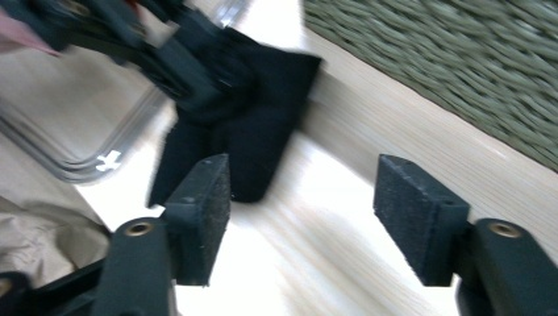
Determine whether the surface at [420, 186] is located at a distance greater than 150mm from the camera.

nope

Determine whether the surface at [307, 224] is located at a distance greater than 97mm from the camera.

yep

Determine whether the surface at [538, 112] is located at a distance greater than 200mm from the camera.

nope

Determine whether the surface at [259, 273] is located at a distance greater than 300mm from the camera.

nope

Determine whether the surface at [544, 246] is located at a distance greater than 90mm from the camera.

yep

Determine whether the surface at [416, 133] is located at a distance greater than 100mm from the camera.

yep

